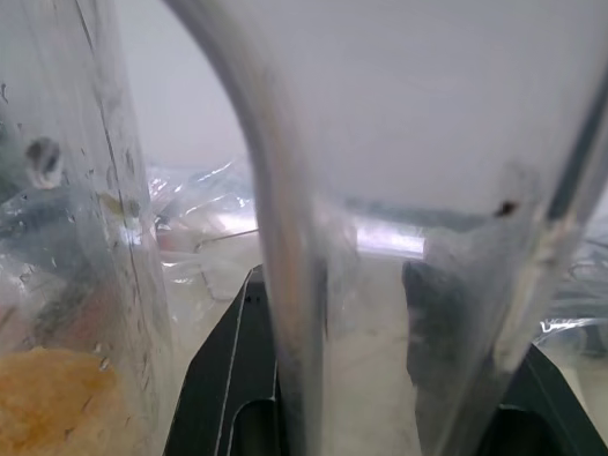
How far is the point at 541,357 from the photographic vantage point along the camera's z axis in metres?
0.067

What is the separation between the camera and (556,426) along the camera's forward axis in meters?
0.064

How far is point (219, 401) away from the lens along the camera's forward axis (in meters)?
0.059

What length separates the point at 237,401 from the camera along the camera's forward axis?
5.9cm

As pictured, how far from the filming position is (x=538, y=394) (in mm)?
65

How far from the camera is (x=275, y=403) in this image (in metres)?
0.060

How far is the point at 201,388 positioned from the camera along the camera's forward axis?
0.061 metres
